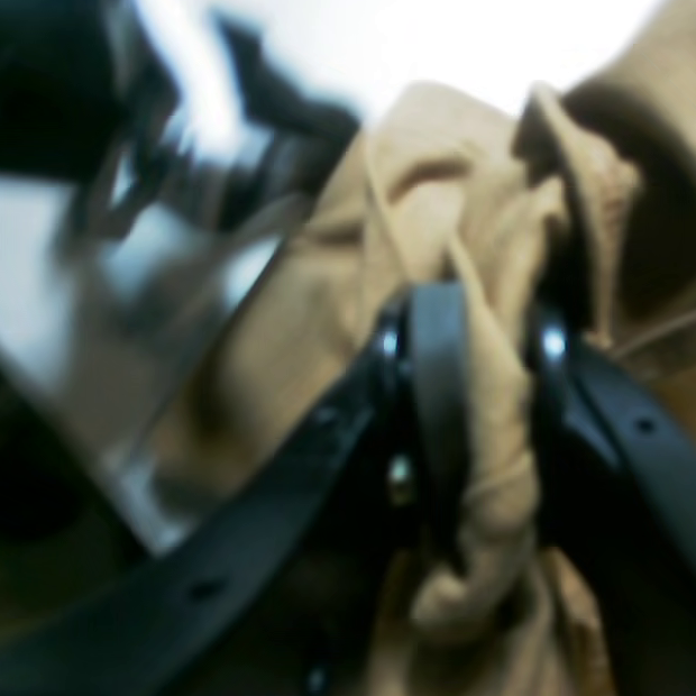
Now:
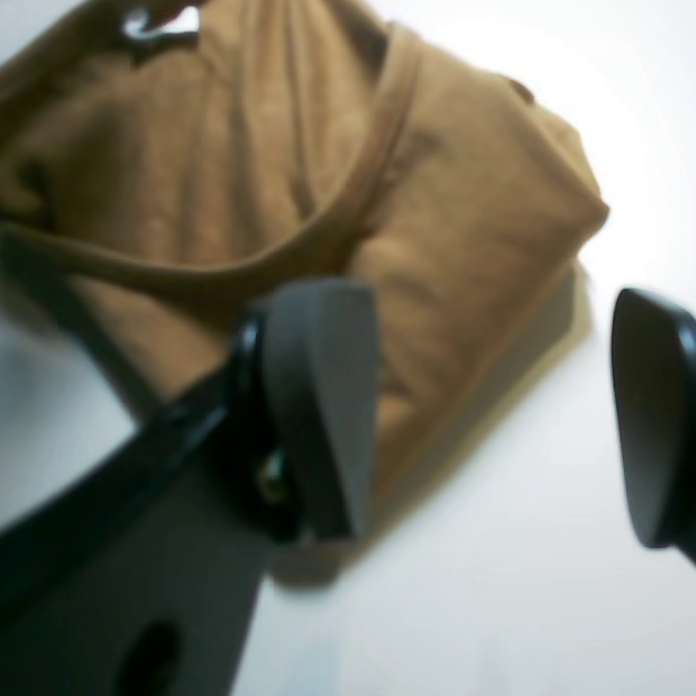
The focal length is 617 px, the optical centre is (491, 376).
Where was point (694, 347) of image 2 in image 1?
moved
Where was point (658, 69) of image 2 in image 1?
out of view
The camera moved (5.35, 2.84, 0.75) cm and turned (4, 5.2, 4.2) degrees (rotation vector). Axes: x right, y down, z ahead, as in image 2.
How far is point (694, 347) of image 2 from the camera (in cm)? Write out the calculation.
Same point in image 1: it moved, so can't triangulate
Depth by eye ~ 8.3 cm
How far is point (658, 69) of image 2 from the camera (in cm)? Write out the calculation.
Same point in image 1: out of view, so can't triangulate
Depth by eye ~ 25.6 cm
